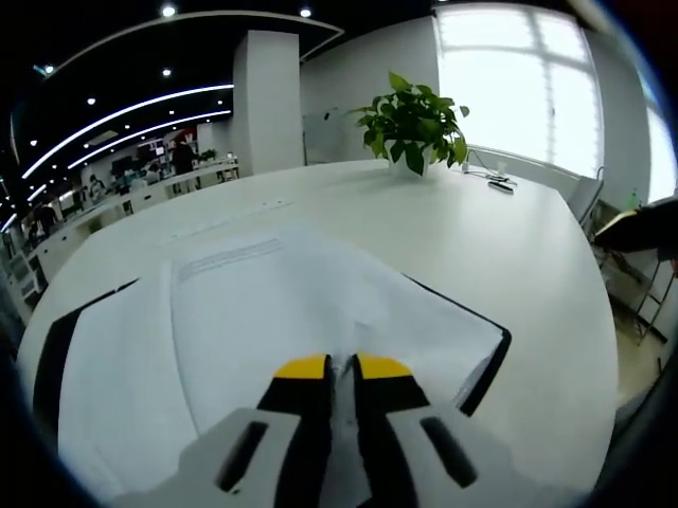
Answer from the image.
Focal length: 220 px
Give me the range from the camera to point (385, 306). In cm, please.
Around 15.1 centimetres.

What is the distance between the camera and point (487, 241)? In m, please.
Approximately 0.267 metres.

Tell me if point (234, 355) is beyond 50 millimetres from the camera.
yes

